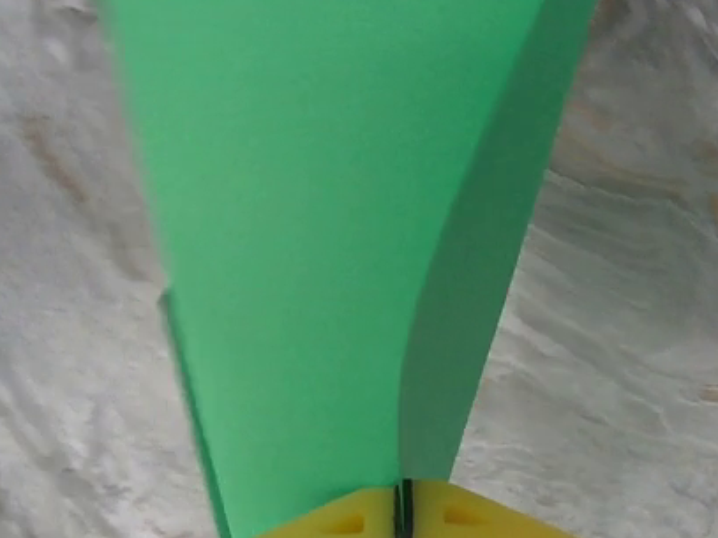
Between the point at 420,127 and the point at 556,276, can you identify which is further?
the point at 556,276

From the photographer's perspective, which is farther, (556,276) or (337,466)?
(556,276)

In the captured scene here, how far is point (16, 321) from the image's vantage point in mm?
334

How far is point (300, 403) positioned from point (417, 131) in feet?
0.15

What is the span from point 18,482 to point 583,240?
282 millimetres

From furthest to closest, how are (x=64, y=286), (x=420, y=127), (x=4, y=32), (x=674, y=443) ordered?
(x=4, y=32)
(x=64, y=286)
(x=674, y=443)
(x=420, y=127)

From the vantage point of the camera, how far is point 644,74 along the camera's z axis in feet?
0.59

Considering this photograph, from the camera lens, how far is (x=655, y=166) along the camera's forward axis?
0.18m

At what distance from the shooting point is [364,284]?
0.355 feet

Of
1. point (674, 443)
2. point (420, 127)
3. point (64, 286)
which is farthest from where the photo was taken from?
point (64, 286)

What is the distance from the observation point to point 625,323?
181 millimetres

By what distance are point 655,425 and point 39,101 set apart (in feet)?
0.99

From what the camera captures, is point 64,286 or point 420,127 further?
point 64,286

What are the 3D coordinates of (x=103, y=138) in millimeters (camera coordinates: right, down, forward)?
(-111, -57, 305)

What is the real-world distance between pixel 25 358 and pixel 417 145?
284 millimetres

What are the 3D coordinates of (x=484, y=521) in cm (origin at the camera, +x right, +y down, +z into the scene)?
(1.4, 2.9, 7.8)

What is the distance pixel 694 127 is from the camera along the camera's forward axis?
6.82 inches

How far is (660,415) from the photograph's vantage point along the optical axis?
175 mm

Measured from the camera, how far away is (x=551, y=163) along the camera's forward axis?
194mm

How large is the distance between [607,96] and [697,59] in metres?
0.02

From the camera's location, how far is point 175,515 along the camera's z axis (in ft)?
0.89

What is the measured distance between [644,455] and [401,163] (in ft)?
0.39

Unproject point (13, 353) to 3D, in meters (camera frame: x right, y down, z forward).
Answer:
(-0.164, 0.040, 0.334)
